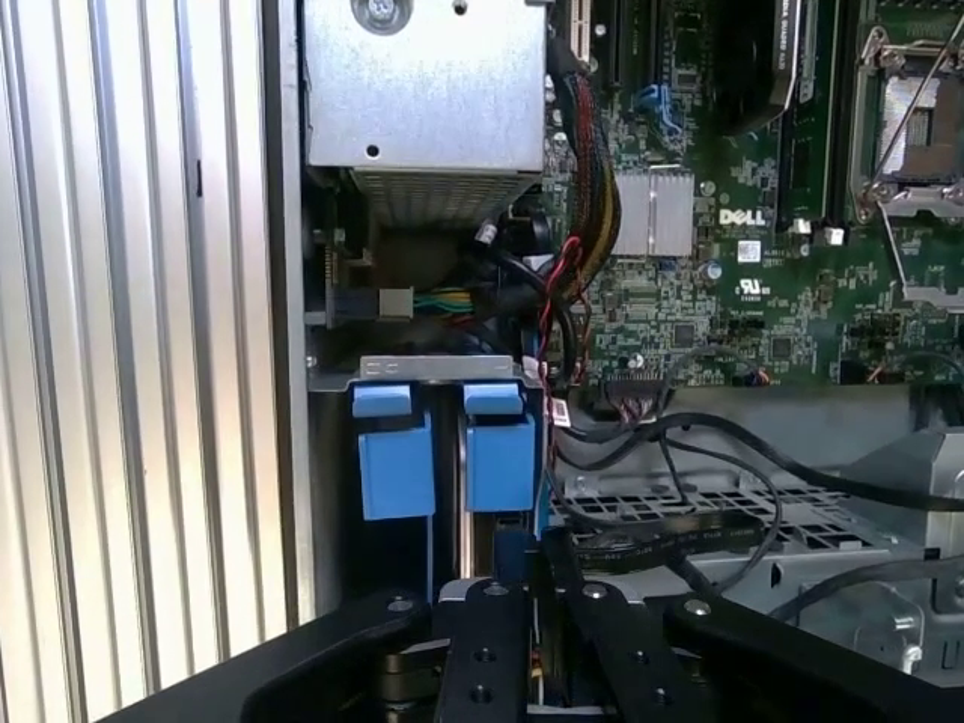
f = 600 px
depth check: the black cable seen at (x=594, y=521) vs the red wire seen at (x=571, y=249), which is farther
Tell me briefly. The black cable is deeper.
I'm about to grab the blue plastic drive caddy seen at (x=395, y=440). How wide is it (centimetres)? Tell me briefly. 2 cm or so.
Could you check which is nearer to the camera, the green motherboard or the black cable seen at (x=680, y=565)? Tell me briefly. The black cable, it seems.
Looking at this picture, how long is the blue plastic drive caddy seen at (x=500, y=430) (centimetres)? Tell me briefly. About 4 cm, I think.
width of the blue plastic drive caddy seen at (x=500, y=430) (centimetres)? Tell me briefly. Around 2 cm, I'd say.
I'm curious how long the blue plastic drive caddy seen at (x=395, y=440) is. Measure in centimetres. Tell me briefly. Estimated 4 cm.
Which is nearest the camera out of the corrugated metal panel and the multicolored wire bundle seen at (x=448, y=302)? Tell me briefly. Should be the multicolored wire bundle.
